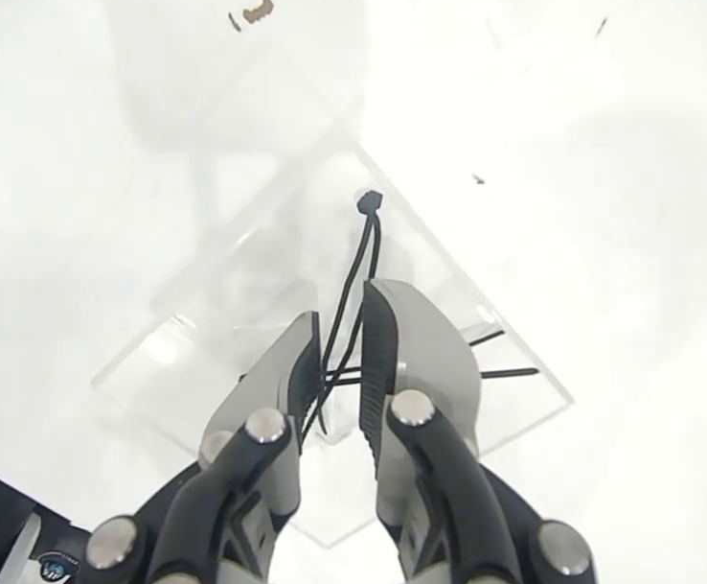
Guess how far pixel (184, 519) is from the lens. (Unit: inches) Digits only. 2.6
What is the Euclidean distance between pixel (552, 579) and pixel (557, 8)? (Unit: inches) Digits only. 5.1
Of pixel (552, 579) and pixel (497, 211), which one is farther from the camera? pixel (497, 211)
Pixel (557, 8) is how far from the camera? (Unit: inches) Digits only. 4.5
